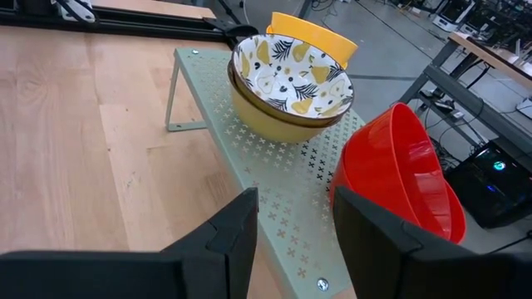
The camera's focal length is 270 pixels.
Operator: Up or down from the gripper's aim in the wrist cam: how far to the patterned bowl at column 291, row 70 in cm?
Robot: Up 3.6 centimetres
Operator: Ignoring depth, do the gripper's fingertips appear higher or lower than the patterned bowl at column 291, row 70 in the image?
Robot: Lower
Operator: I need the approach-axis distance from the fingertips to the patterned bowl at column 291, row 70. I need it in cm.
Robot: 19.6 centimetres
